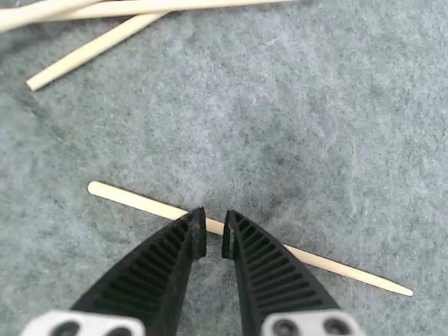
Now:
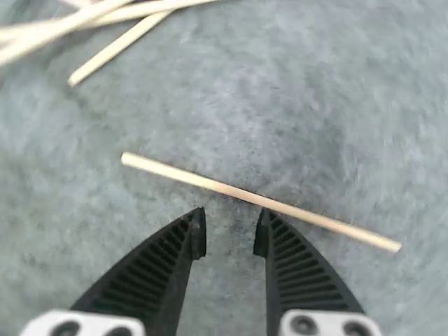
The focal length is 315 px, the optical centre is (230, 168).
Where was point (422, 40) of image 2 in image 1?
[423, 69]
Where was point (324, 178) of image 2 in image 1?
[329, 215]
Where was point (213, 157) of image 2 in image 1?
[204, 188]
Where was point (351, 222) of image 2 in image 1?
[359, 267]
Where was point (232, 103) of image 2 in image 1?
[229, 124]
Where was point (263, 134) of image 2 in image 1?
[263, 162]
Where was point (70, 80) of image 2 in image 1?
[27, 85]
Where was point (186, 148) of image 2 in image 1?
[172, 176]
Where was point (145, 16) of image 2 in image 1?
[131, 16]
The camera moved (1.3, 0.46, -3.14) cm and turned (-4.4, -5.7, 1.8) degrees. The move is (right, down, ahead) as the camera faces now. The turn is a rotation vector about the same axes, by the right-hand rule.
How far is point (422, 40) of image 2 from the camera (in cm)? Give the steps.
Match in image 1: (423, 69)
Lens distortion: small
Without the rotation = (423, 69) rotated by (4.4, 5.7, -1.8) degrees = (472, 26)
Disparity in x = 472 - 422 = 50 px
Pixels from centre = 472 - 230 = 242 px
Depth = (focal length * move right - pixels from centre * move ahead) / disparity = (315 * 1.3 - 242 * (-3.14)) / 50 = (409.5 - (-759.88)) / 50 = 1169.38 / 50 = 23.4 cm
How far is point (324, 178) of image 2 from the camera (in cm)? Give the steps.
Match in image 1: (329, 215)
Lens distortion: small
Without the rotation = (329, 215) rotated by (4.4, 5.7, -1.8) degrees = (365, 188)
Disparity in x = 365 - 324 = 41 px
Pixels from centre = 365 - 230 = 135 px
Depth = (focal length * move right - pixels from centre * move ahead) / disparity = (315 * 1.3 - 135 * (-3.14)) / 41 = (409.5 - (-423.9)) / 41 = 833.4 / 41 = 20.3 cm
